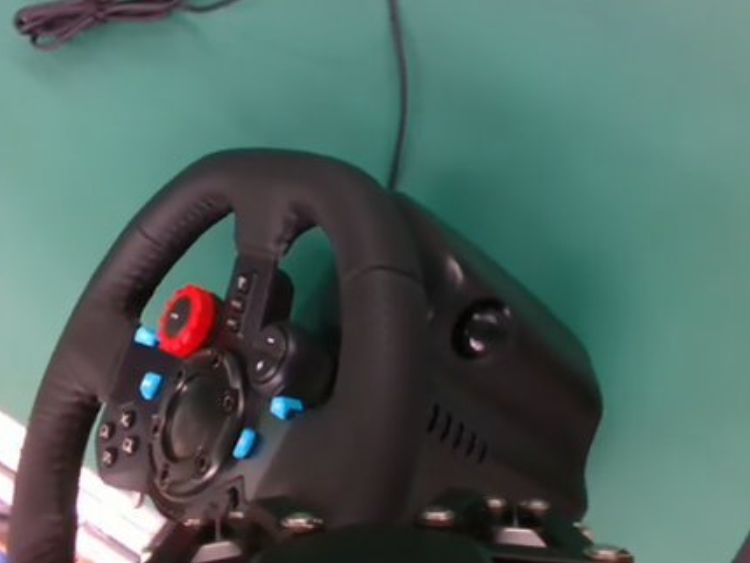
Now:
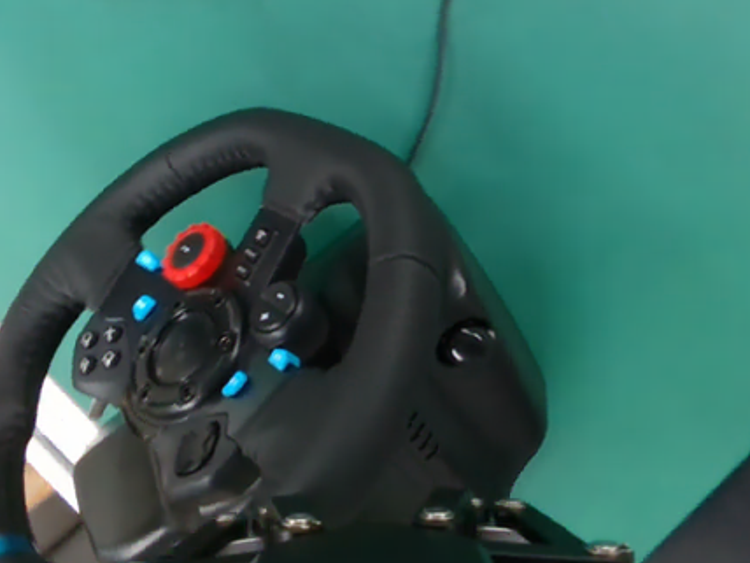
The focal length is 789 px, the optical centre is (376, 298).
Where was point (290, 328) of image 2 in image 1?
[286, 371]
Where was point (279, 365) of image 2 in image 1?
[280, 413]
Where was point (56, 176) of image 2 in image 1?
[55, 276]
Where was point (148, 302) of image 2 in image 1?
[153, 379]
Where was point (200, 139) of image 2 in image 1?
[167, 202]
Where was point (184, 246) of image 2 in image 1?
[173, 313]
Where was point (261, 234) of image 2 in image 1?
[242, 281]
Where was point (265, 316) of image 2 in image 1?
[260, 365]
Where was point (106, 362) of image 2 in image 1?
[126, 450]
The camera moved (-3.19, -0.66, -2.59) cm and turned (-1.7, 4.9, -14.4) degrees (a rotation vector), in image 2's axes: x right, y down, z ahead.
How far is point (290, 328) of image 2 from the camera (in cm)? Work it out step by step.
Match in image 1: (286, 371)
Lens distortion: small
With the camera's turn undone = (286, 371) rotated by (1.7, -4.9, 14.4) degrees = (205, 315)
Parallax in x = 205 - 290 = -85 px
Pixels from centre = 205 - 376 = -171 px
Depth = (focal length × move right - pixels from centre × move ahead) / parallax = (789 × (-3.19) - (-171) × (-2.59)) / (-85) = (-2516.91 - 442.89) / (-85) = -2959.8 / (-85) = 34.8 cm
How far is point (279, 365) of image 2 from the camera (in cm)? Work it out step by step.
Match in image 1: (280, 413)
Lens distortion: small
With the camera's turn undone = (280, 413) rotated by (1.7, -4.9, 14.4) degrees = (189, 355)
Parallax in x = 189 - 279 = -90 px
Pixels from centre = 189 - 376 = -187 px
Depth = (focal length × move right - pixels from centre × move ahead) / parallax = (789 × (-3.19) - (-187) × (-2.59)) / (-90) = (-2516.91 - 484.33) / (-90) = -3001.24 / (-90) = 33.3 cm
